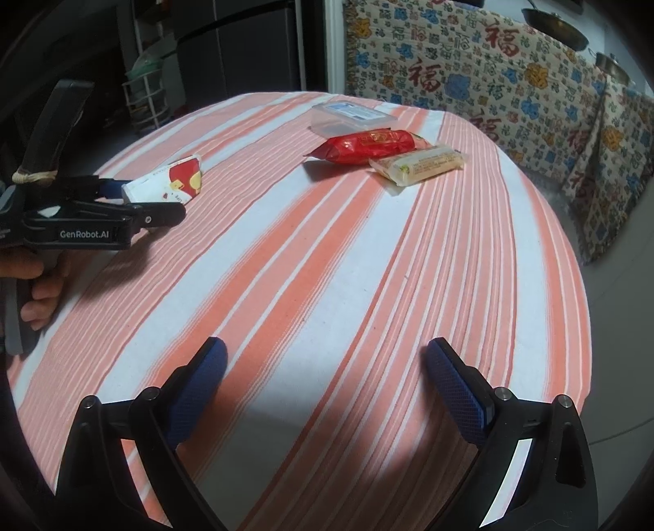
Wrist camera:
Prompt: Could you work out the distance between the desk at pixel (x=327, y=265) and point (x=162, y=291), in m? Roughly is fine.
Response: They're about 0.10 m apart.

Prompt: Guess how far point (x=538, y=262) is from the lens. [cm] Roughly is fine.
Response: Somewhere near 14 cm.

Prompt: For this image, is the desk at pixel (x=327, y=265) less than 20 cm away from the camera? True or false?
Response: true

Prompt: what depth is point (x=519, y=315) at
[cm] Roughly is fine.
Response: Maybe 12 cm.

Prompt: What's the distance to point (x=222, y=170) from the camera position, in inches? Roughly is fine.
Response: Point (x=222, y=170) sits about 9 in away.

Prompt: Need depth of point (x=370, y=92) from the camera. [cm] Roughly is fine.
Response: Its depth is about 84 cm.

